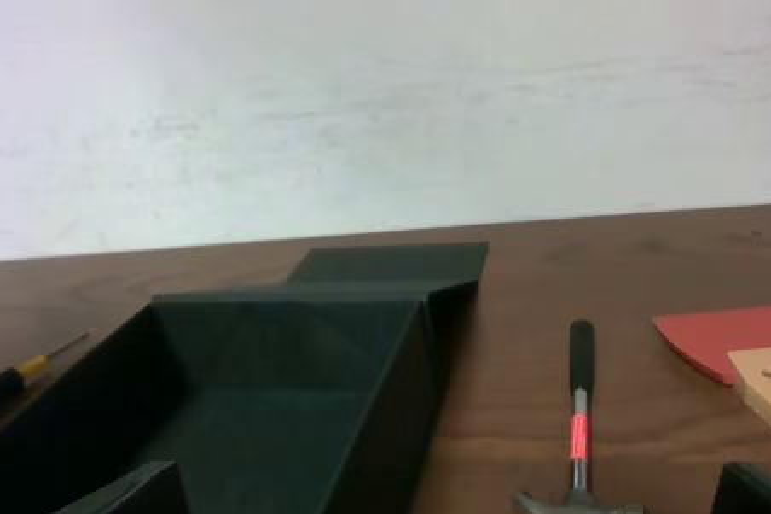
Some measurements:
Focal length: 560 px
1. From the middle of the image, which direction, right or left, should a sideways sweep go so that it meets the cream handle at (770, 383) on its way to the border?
right
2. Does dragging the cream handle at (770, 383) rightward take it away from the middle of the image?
yes
